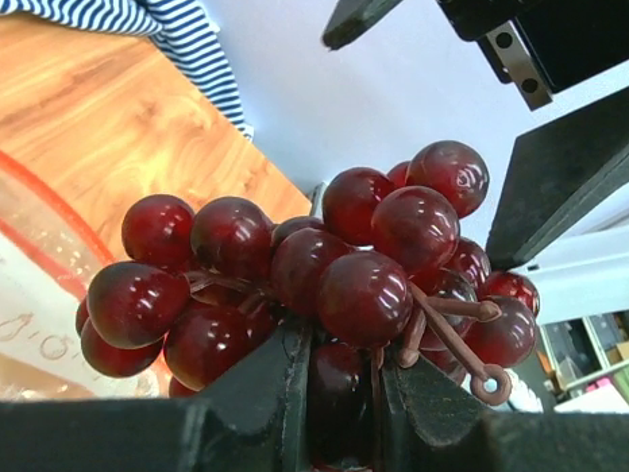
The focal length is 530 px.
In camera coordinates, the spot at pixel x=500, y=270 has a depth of 14 centimetres.
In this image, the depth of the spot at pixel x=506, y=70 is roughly 19 centimetres.
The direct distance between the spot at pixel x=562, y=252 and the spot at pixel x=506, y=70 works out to 24 centimetres.
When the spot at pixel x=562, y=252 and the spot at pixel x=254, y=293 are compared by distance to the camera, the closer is the spot at pixel x=254, y=293.
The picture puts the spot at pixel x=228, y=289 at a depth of 12 centimetres.
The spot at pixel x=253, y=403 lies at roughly 8 centimetres from the camera.
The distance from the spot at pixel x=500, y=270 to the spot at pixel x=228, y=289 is 7 centimetres.
